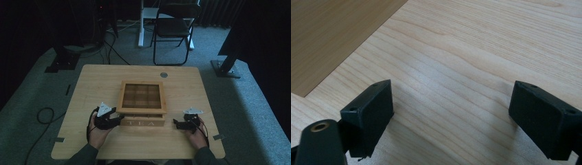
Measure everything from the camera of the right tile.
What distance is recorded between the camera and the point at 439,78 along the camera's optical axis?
0.381 feet

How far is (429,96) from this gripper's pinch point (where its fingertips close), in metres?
0.014

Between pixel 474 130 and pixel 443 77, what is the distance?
0.045 m

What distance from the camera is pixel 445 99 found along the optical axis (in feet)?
0.354

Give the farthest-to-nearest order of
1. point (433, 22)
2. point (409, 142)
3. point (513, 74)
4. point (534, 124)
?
point (433, 22)
point (513, 74)
point (409, 142)
point (534, 124)

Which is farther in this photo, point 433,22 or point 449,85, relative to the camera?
point 433,22

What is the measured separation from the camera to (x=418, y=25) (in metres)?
0.144

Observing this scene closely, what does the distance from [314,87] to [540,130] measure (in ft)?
0.493

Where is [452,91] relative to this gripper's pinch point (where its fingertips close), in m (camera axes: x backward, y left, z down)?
(0.001, -0.003, -0.002)

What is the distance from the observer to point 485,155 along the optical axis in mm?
91

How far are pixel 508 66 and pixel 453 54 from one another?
46mm

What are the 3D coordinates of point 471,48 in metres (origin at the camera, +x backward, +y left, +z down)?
(-0.130, -0.031, -0.030)

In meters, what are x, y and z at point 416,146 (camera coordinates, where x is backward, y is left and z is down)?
(-0.094, 0.012, 0.040)

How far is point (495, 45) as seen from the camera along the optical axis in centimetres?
13.2

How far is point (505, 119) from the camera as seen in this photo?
0.332 feet

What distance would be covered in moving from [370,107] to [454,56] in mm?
83

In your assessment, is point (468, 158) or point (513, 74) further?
point (513, 74)

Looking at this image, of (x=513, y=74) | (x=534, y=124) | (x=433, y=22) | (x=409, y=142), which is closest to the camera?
(x=534, y=124)

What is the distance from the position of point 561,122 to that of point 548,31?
11.6 cm

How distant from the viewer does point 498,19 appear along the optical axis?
5.80 inches

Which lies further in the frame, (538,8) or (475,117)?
(538,8)

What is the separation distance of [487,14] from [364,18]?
11.7 centimetres

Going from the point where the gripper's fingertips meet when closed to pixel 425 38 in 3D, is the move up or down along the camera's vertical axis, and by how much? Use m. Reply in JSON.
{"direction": "up", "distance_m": 0.049}

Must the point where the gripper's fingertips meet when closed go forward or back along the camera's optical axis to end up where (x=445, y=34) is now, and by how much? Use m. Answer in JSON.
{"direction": "forward", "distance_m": 0.025}

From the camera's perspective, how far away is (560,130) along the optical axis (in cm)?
6.1

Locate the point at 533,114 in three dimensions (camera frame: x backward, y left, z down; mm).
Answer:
(-75, -49, 16)

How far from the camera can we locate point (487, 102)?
0.350 ft
